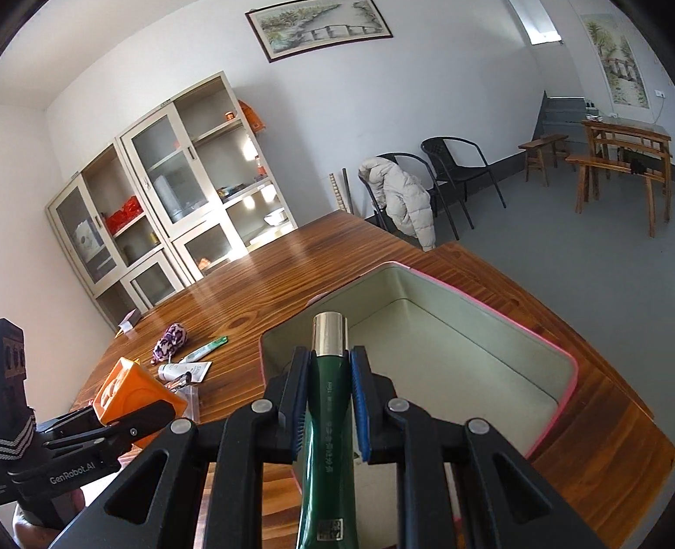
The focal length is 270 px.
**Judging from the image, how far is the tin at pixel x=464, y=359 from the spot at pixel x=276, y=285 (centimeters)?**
39.8 centimetres

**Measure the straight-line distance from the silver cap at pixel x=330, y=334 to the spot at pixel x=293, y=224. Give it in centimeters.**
170.8 centimetres

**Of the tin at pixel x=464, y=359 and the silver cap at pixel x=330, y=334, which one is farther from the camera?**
the tin

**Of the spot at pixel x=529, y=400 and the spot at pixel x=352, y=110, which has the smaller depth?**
the spot at pixel x=529, y=400

